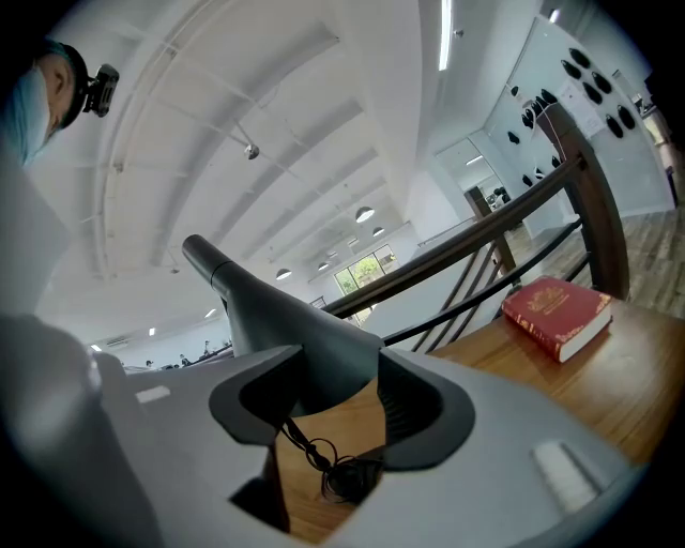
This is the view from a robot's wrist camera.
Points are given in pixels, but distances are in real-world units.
Pixel 219,178 and pixel 268,172 sit about 1.2 m from each other.
Pixel 326,238 and pixel 293,170 sit about 3.3 m from each other.
Pixel 285,172 and pixel 432,259 sit about 4.3 m from each other.
